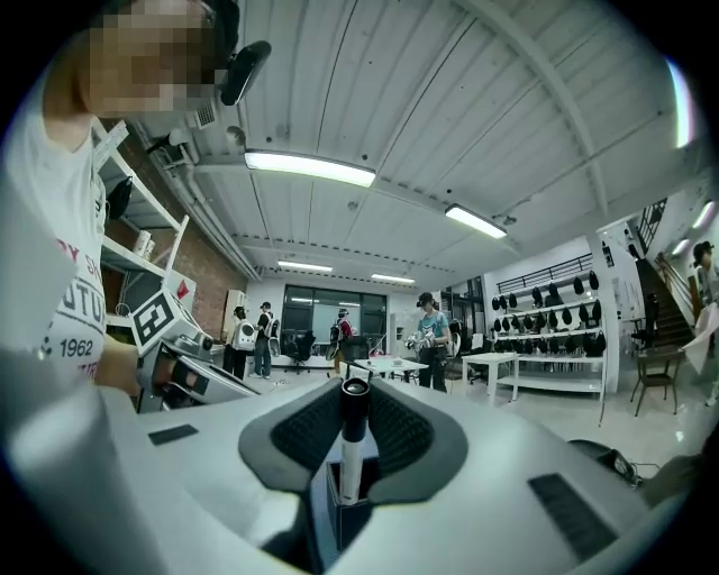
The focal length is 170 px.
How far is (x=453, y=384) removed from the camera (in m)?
3.044

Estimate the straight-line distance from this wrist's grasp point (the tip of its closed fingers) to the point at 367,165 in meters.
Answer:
2.026

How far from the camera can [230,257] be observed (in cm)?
289.5

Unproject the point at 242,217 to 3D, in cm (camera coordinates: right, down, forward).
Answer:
(-191.8, -119.3, 231.5)

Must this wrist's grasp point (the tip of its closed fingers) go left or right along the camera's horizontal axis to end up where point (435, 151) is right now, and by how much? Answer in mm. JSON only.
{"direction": "right", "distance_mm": 757}

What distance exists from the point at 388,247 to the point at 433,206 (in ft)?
4.720

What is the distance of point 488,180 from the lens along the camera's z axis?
152.7 cm

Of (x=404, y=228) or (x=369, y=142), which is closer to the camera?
(x=369, y=142)

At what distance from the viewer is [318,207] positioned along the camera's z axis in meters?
2.228

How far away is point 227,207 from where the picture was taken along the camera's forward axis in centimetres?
205.1

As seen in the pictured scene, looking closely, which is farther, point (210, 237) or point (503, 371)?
point (503, 371)

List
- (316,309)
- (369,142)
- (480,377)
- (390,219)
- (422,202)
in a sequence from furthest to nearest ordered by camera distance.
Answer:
(316,309), (480,377), (390,219), (422,202), (369,142)

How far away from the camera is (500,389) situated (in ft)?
7.533

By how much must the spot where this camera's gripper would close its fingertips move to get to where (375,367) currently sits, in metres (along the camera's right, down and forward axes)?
(0.182, 0.803, 1.668)

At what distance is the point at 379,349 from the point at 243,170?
15.027 ft

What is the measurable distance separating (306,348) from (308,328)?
1.768ft

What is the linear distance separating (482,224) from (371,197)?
1489 millimetres

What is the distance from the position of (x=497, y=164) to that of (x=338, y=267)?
361.6 centimetres

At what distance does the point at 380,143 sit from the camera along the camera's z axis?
1.315m

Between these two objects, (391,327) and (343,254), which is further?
(391,327)

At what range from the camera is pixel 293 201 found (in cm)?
209.6

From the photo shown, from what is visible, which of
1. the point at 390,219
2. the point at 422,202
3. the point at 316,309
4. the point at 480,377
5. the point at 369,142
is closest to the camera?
the point at 369,142

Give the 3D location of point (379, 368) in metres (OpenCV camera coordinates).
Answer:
(0.207, 0.845, 1.722)

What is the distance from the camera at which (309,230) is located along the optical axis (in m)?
2.782

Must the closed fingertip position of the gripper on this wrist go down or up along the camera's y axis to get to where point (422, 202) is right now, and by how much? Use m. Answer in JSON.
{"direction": "up", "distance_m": 1.116}

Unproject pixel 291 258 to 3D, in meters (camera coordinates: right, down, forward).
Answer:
(-1.597, -0.737, 3.769)

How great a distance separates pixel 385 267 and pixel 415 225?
1.625m
